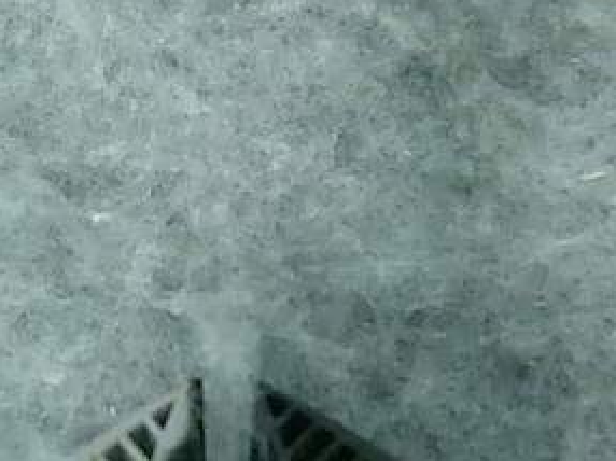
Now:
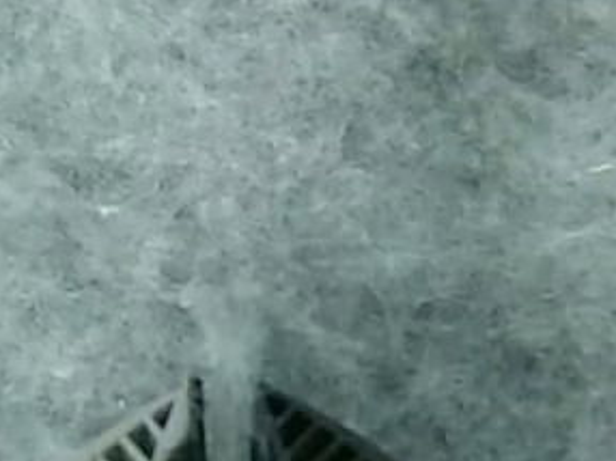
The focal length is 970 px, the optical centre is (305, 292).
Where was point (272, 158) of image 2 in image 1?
[264, 165]
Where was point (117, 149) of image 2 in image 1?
[109, 156]
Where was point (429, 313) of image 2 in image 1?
[421, 320]
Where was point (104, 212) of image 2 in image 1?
[96, 219]
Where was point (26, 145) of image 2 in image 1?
[18, 151]
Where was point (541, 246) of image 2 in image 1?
[534, 254]
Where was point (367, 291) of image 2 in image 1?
[359, 299]
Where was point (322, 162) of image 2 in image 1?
[314, 169]
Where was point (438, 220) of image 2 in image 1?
[430, 227]
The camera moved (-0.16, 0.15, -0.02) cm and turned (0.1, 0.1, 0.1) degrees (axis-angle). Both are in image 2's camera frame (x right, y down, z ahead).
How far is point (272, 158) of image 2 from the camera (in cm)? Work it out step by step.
Same point in image 1: (264, 165)
Lens distortion: small
Corrected for the turn = (264, 165) rotated by (-0.1, -0.1, -0.1) degrees = (262, 167)
Parallax in x = 262 − 272 = -10 px
Pixels from centre = 262 − 305 = -43 px
Depth = (focal length × move right − pixels from centre × move ahead) ÷ parallax = (970 × (-0.16) − (-43) × (-0.02)) ÷ (-10) = (-155.2 − 0.86) ÷ (-10) = -156.06 ÷ (-10) = 15.6 cm
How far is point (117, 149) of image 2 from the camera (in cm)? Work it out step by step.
Same point in image 1: (109, 156)
Lens distortion: small
Corrected for the turn = (109, 156) rotated by (-0.1, -0.1, -0.1) degrees = (107, 158)
Parallax in x = 107 − 117 = -10 px
Pixels from centre = 107 − 305 = -198 px
Depth = (focal length × move right − pixels from centre × move ahead) ÷ parallax = (970 × (-0.16) − (-198) × (-0.02)) ÷ (-10) = (-155.2 − 3.96) ÷ (-10) = -159.16 ÷ (-10) = 15.9 cm
